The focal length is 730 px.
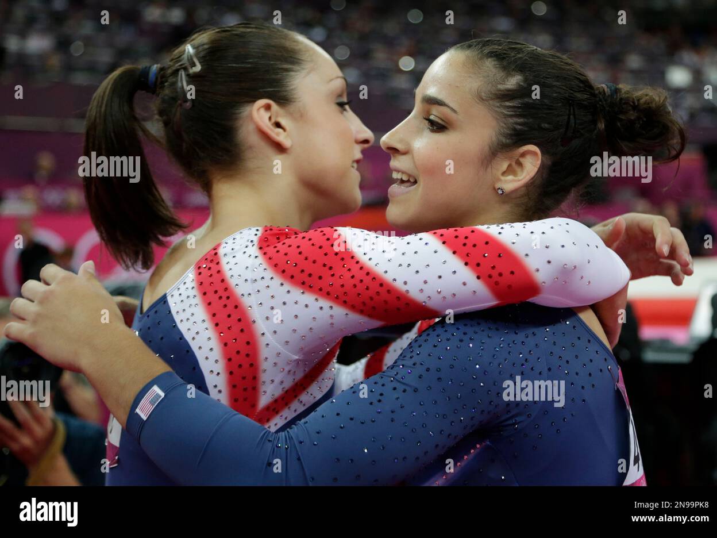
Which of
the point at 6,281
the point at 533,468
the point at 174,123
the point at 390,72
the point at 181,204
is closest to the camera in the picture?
the point at 533,468

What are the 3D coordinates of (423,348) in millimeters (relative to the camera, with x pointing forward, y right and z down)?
(995, 89, 109)

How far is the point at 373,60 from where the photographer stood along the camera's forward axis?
11.1 m

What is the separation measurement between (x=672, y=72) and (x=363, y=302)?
13692 millimetres

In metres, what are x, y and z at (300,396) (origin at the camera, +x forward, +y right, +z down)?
(1.17, -0.09, 0.21)

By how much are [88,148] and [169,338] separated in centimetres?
48

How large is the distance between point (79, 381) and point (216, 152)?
1.64 m

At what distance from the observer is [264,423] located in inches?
44.3

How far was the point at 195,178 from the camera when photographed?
4.55 ft

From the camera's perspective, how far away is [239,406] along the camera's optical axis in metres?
1.10

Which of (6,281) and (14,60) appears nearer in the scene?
(6,281)

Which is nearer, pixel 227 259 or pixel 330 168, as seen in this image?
pixel 227 259

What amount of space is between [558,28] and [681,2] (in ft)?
13.8

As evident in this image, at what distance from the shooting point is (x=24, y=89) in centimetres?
729

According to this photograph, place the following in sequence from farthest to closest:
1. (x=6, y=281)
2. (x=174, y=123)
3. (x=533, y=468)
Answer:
(x=6, y=281), (x=174, y=123), (x=533, y=468)

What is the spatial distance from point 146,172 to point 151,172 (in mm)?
69

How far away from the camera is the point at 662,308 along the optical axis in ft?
13.7

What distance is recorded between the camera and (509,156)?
1.18m

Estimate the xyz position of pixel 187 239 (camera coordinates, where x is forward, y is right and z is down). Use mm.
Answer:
(1289, -302, -52)

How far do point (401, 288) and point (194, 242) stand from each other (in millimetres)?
455

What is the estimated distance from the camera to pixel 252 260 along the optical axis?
41.7 inches

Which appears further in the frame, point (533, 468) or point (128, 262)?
point (128, 262)

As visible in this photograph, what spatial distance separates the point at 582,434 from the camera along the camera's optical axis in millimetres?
1052
